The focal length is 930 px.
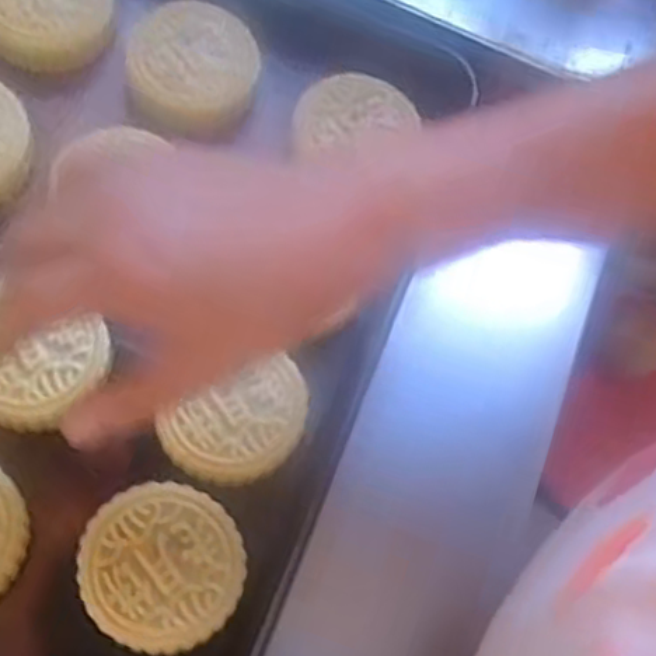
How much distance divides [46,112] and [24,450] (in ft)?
0.627

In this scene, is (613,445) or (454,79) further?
(613,445)

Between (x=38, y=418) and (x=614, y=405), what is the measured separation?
2.199 feet

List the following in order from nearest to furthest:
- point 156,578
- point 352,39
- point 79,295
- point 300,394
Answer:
point 79,295
point 156,578
point 300,394
point 352,39

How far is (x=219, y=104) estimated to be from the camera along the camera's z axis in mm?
506

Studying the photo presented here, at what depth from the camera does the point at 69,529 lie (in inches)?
16.53

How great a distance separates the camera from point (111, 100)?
505 millimetres

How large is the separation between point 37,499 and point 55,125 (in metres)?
0.206

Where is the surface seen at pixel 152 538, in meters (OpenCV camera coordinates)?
(-0.077, 0.092, 0.401)

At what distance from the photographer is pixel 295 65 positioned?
0.529 m

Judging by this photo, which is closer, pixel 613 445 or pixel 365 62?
pixel 365 62

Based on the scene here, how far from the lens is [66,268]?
1.053 ft

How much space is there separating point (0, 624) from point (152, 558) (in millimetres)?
74

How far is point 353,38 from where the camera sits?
52.7cm

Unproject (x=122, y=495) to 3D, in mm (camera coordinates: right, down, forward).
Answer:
(-91, 74, 409)

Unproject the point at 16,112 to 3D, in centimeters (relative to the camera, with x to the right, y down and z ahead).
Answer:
(-15.9, -10.9, 47.8)

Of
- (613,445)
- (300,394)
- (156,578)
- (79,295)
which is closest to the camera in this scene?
(79,295)

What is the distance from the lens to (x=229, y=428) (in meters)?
0.425

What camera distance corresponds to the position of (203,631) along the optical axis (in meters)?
0.393

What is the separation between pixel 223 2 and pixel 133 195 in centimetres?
25.1

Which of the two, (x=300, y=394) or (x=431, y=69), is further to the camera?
(x=431, y=69)

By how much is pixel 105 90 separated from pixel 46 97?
34 mm

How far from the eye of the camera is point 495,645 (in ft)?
1.196
